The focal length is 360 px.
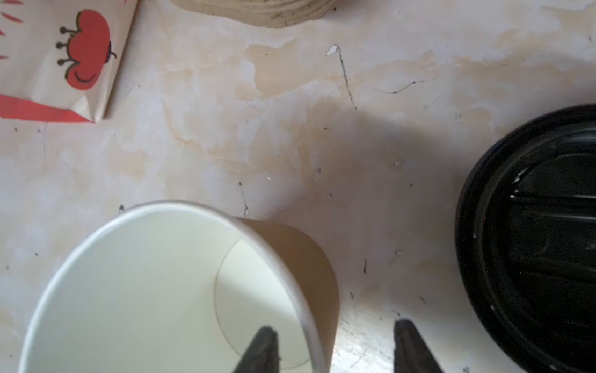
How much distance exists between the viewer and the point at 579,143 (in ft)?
0.413

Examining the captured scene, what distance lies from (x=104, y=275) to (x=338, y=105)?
119 millimetres

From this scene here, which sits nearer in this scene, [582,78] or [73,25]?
[582,78]

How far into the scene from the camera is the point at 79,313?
12.6cm

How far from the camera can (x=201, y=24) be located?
20.9 centimetres

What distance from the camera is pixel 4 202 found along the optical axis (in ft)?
0.806

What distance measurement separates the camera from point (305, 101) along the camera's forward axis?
189 mm

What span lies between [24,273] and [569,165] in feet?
0.963

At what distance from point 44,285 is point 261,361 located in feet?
0.663

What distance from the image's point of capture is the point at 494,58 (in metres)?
0.161

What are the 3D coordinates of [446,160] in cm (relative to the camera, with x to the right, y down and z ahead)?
(7.2, -1.2, 16.7)

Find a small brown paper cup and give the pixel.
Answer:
(168, 331)

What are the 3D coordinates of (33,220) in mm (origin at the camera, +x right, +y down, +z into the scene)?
(-156, 17, 239)

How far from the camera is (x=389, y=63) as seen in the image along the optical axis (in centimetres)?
17.6

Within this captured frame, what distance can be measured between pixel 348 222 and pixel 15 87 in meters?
0.170

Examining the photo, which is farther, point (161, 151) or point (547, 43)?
point (161, 151)

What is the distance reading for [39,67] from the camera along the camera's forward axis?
186 millimetres
